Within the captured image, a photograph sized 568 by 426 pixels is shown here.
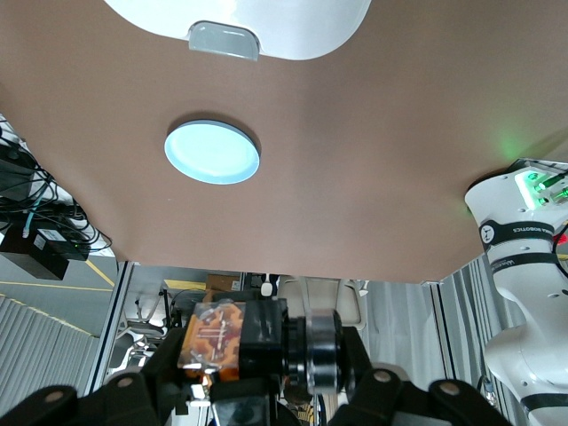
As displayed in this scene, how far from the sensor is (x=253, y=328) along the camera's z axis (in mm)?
139

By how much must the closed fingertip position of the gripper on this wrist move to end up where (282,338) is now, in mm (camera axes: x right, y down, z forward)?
(9, -11, -28)

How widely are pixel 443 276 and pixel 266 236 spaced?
0.707 m

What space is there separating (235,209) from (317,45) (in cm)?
61.3

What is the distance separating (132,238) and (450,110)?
95.5 centimetres

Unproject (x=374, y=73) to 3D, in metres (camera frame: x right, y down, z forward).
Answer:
(0.134, -0.215, 0.521)

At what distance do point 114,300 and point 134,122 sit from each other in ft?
2.932

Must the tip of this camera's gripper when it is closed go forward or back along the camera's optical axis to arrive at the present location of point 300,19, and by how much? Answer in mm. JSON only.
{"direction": "forward", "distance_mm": 140}

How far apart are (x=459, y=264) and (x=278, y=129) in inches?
34.20

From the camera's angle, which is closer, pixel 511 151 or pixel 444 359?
pixel 511 151

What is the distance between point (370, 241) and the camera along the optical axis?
1036 mm

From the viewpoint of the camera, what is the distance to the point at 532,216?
0.675 m

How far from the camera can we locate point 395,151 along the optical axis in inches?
26.54

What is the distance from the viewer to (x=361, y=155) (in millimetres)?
692

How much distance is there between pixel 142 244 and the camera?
3.701 feet

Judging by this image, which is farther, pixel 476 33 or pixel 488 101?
pixel 488 101

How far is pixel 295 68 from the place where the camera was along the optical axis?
0.520 m

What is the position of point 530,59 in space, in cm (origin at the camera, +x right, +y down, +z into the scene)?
(35.1, -22.2, 48.9)

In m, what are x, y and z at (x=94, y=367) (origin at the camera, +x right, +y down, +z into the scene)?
(-0.662, 0.531, 1.176)

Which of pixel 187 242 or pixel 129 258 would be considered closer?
pixel 187 242

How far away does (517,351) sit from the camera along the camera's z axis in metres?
0.601

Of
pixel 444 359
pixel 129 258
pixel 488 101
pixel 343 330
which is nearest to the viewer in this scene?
pixel 343 330

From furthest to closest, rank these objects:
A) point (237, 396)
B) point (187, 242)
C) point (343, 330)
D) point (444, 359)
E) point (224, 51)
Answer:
point (444, 359) > point (187, 242) > point (224, 51) > point (343, 330) > point (237, 396)

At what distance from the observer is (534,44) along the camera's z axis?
0.469 m

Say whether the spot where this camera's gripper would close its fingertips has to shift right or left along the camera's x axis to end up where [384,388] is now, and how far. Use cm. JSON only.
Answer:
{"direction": "right", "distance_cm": 4.1}

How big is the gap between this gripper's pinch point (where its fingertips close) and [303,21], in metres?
0.273

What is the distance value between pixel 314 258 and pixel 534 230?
25.40 inches
